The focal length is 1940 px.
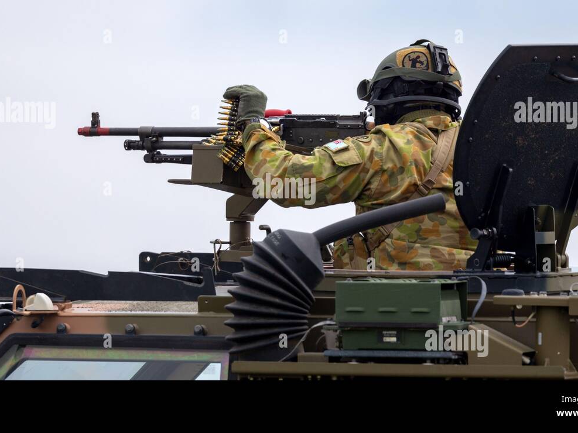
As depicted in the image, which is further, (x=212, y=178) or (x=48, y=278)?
(x=212, y=178)

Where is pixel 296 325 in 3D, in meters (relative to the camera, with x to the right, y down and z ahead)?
(0.03, 0.42, 7.55)

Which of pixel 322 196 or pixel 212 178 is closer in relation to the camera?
pixel 322 196

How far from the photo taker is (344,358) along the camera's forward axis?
22.6 ft

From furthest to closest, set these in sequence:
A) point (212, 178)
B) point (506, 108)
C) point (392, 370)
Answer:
point (212, 178)
point (506, 108)
point (392, 370)

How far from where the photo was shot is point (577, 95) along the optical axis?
867cm

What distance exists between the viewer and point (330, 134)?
1468cm

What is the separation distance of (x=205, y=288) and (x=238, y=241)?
434 cm

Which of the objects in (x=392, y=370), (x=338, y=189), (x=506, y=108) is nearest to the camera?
(x=392, y=370)

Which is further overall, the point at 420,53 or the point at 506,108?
the point at 420,53

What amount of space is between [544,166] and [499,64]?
0.74 m

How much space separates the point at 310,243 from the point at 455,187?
1.37 meters

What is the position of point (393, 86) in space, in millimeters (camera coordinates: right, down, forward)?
(603, -746, 11181)

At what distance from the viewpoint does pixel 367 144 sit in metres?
10.5

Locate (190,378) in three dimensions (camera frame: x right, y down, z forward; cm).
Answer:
(-39, 65, 772)

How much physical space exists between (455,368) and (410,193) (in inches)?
163

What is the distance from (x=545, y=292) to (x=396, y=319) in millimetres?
1393

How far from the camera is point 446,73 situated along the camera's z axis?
11.1 meters

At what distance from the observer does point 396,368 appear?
655 centimetres

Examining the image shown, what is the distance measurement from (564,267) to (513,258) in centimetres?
67

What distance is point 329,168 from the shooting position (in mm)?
10235

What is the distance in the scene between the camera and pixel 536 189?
889 cm

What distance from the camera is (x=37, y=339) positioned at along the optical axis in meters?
8.25
